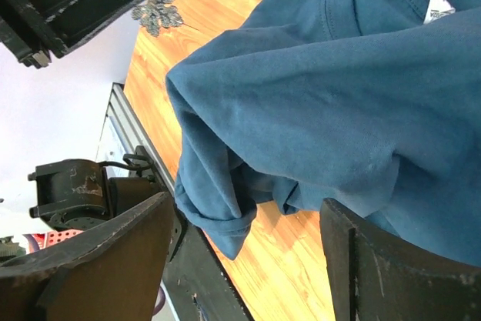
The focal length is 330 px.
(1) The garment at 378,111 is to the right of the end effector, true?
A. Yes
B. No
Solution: A
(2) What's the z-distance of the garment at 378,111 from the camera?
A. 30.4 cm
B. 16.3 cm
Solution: B
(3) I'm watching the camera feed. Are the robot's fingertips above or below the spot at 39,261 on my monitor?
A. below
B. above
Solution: B
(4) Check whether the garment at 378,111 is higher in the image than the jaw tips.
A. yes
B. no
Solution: A
